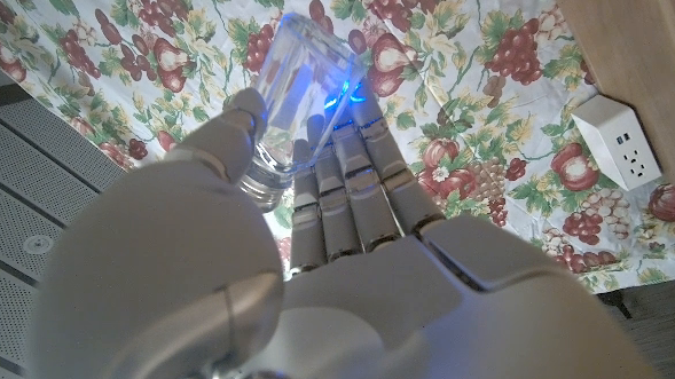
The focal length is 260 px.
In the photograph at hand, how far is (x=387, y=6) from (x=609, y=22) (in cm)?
27.7

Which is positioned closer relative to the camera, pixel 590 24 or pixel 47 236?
pixel 590 24

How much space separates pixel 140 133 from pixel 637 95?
90.5 centimetres

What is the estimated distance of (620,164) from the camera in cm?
41.6

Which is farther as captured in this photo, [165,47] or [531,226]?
[531,226]

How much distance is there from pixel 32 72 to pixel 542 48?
40.59 inches

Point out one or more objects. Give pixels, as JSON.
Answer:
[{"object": "clear salt shaker", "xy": [300, 102]}]

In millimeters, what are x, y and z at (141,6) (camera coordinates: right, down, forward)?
(-357, -307, 468)

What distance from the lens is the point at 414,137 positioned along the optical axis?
1.628ft

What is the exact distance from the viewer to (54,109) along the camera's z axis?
23.90 inches

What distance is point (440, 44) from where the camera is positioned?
421 mm

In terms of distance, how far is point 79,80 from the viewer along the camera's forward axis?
570 millimetres

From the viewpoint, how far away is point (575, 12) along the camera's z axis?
0.360 metres

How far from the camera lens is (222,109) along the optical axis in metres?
0.528

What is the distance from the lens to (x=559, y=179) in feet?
1.669

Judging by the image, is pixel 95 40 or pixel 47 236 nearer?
pixel 95 40

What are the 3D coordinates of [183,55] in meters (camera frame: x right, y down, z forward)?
(-0.296, -0.237, 0.494)

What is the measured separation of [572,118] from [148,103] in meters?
0.833
